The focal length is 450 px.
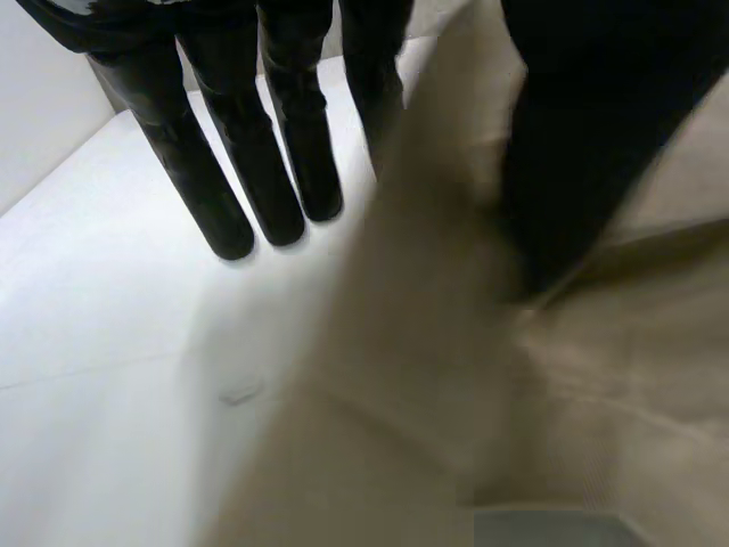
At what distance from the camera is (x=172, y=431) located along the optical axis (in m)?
0.255

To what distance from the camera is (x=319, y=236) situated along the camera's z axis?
1.152ft

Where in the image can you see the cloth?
[456,377]
